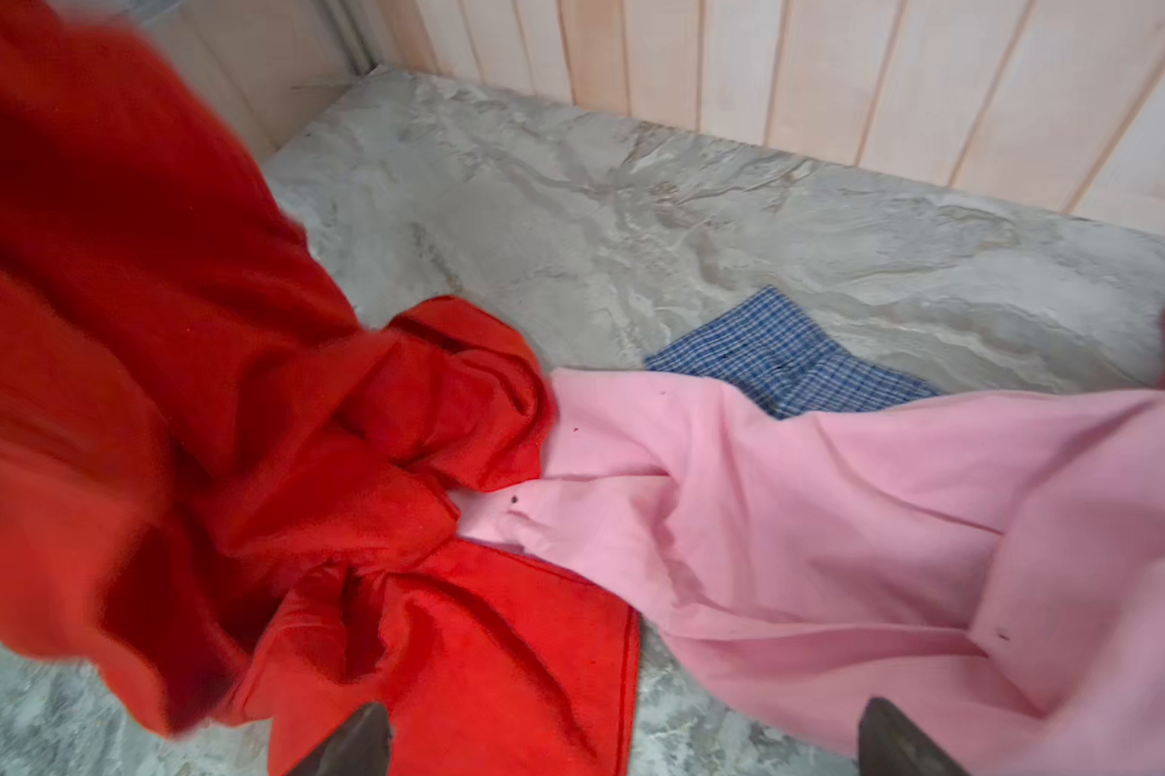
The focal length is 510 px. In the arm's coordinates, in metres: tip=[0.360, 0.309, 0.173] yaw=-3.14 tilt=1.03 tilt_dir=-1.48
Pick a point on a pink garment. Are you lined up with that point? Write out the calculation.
Pink garment: at (1096, 574)
Spot straight below the gripper: (675, 754)
Offset right in the image: about 0.142 m
Offset up in the image: about 0.043 m
Image right, in the arm's axes = (cos(yaw), sin(yaw)) = (cos(-3.14), sin(-3.14)) = (-1.000, -0.002)
Image up, in the arm's axes = (-sin(yaw), cos(yaw)) = (0.002, -1.000)
Move = offset right * image right + offset up * image up = 0.142 * (-1.000, -0.002) + 0.043 * (0.002, -1.000) = (-0.142, -0.043) m
Goal = tip + move = (0.360, 0.309) + (-0.142, -0.043) = (0.218, 0.266) m
Length of the move = sqrt((-0.142)^2 + (-0.043)^2) = 0.148 m
Lined up (within 0.02 m)? 0.148 >= 0.02, so no
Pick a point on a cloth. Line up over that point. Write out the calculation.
Cloth: at (308, 558)
Spot straight below the gripper: (675, 754)
Offset right in the image: about -0.171 m
Offset up in the image: about 0.078 m
Image right, in the arm's axes = (cos(yaw), sin(yaw)) = (cos(-3.14), sin(-3.14)) = (-1.000, -0.002)
Image up, in the arm's axes = (-sin(yaw), cos(yaw)) = (0.002, -1.000)
Move = offset right * image right + offset up * image up = -0.171 * (-1.000, -0.002) + 0.078 * (0.002, -1.000) = (0.171, -0.078) m
Goal = tip + move = (0.360, 0.309) + (0.171, -0.078) = (0.531, 0.231) m
Length of the move = sqrt(0.171^2 + (-0.078)^2) = 0.188 m
Already lined up (within 0.02 m)? 0.188 >= 0.02, so no
